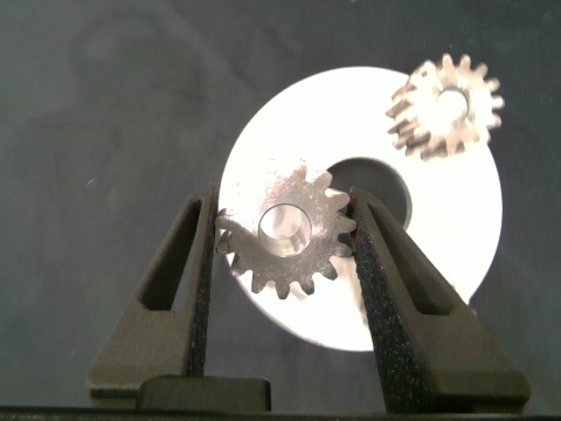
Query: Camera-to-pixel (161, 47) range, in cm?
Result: Measured from the camera, pixel (161, 47) is 19.7 cm away.
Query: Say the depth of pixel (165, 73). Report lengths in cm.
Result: In this image, the depth of pixel (165, 73) is roughly 19.6 cm.
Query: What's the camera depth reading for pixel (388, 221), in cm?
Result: Pixel (388, 221) sits 10.4 cm from the camera.
